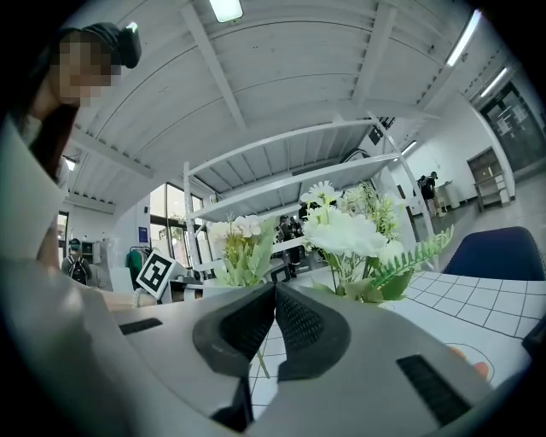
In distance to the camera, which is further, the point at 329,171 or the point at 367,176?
the point at 367,176

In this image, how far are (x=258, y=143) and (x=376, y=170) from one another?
1.191m

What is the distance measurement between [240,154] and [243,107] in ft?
3.534

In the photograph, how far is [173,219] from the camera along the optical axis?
4.478m

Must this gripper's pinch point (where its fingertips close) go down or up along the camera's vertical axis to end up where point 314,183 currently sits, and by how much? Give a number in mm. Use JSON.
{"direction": "up", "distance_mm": 352}

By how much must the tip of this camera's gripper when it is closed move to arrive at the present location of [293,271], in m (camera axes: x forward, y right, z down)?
(1.188, 0.188, 0.498)

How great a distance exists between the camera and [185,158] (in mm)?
1895

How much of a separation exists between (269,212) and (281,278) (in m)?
0.746

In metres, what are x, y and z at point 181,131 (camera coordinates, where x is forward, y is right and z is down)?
(1.433, -1.404, -1.318)

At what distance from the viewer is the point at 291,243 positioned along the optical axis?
81.6 centimetres

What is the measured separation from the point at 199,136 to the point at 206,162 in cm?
118.8

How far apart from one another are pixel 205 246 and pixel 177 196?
277.1cm

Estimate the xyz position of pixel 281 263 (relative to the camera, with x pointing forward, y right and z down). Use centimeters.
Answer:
(121.1, 5.1, 42.5)

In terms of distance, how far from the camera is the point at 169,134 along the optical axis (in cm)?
137.7

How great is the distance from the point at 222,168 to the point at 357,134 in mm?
1469

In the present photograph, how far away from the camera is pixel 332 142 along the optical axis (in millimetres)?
1196

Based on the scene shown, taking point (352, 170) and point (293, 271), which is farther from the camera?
point (293, 271)

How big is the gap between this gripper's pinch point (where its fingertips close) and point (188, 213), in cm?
113.6

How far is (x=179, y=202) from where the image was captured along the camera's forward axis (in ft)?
16.258

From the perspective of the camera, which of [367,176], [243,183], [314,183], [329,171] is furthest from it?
[243,183]

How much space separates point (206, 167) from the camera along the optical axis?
3.353 feet

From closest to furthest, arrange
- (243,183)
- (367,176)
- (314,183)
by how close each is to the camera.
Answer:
(314,183) → (367,176) → (243,183)

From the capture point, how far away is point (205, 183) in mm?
1324

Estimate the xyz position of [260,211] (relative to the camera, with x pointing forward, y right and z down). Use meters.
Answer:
(1.471, -0.175, -0.096)

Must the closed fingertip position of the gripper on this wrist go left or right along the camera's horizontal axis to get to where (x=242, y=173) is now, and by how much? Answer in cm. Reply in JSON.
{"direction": "left", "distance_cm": 36.4}

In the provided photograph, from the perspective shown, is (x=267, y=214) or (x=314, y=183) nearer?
(x=314, y=183)

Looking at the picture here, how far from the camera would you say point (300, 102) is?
5.131 feet
